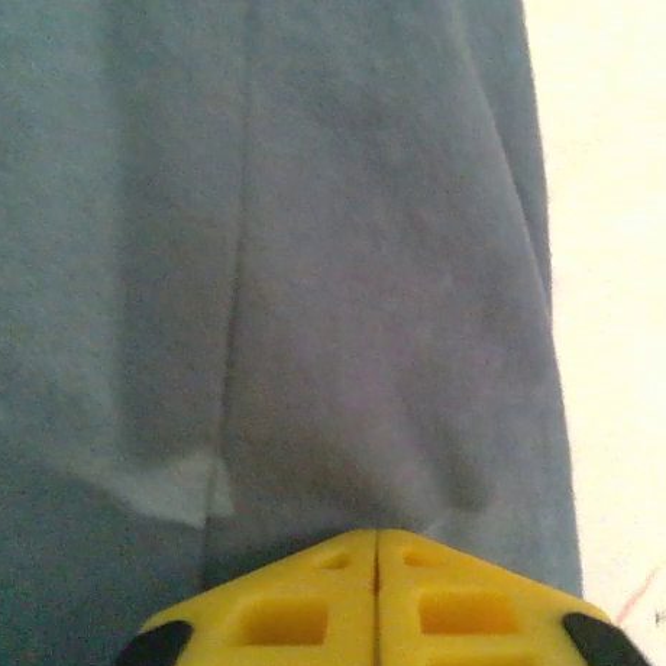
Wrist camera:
Lining up the fingers on the fabric seen at (228, 281) means moving them 2.4 centimeters to the left and 4.2 centimeters up.
